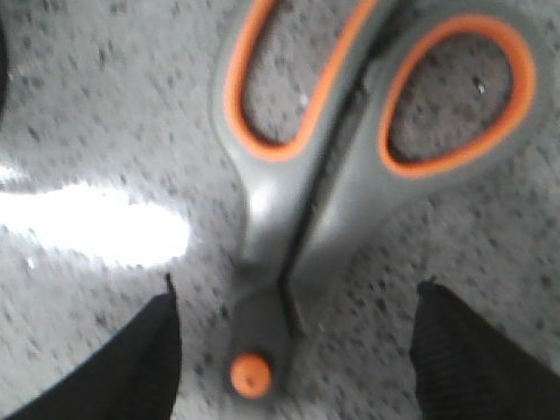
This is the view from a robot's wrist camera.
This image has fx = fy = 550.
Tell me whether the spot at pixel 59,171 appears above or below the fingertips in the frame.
Above.
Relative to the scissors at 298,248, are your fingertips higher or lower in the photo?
Lower.
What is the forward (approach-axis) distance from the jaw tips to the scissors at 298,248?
~0.03 meters.
